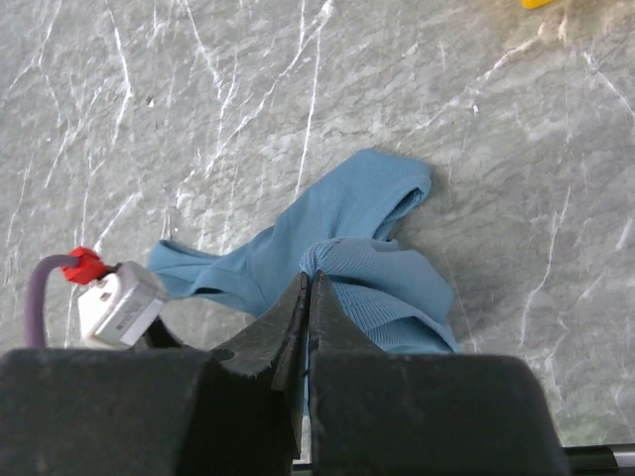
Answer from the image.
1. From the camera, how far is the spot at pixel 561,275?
Roughly 12.0 inches from the viewpoint.
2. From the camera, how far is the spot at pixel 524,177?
Roughly 12.6 inches from the viewpoint.
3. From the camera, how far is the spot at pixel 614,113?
Roughly 11.9 inches from the viewpoint.
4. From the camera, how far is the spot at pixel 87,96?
Roughly 19.8 inches from the viewpoint.
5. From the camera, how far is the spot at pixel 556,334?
Roughly 11.9 inches from the viewpoint.
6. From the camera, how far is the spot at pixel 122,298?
Roughly 8.8 inches from the viewpoint.
